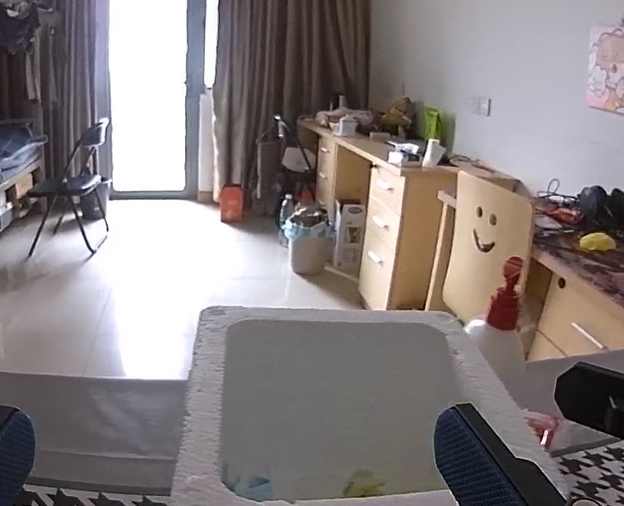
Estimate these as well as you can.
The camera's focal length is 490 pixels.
When you look at this photo, can you tell me which of the two, point (293, 147) or point (478, 42), is positioned farther away from the camera that took it?
=> Between point (293, 147) and point (478, 42), the more distant from the lens is point (293, 147).
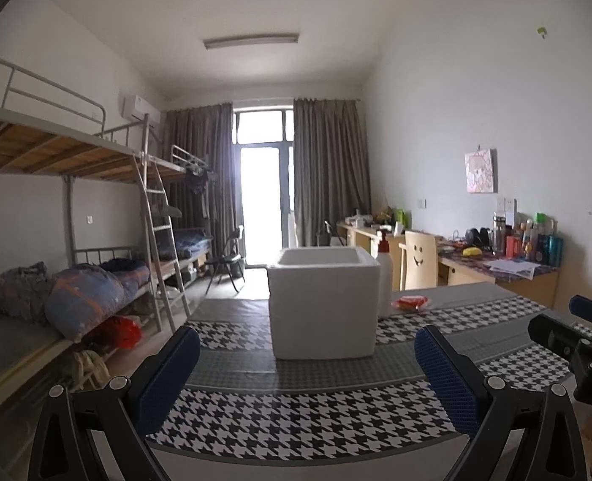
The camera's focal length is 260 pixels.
When you look at this photo, can you tell me which of the two, point (257, 413) or point (126, 300), is positioned farther away from the camera that took it?
=> Between point (257, 413) and point (126, 300), the more distant from the lens is point (126, 300).
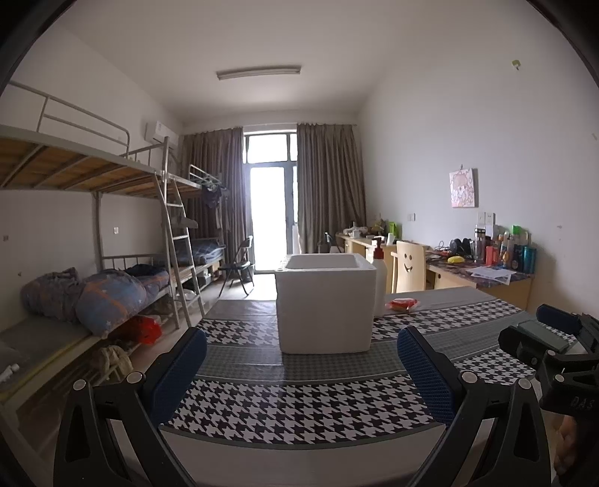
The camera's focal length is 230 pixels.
When you look at this photo, can you tell me which of the two, point (148, 93) or point (347, 163), is positioned farther away from the camera that took it?
=> Between point (148, 93) and point (347, 163), the more distant from the lens is point (347, 163).
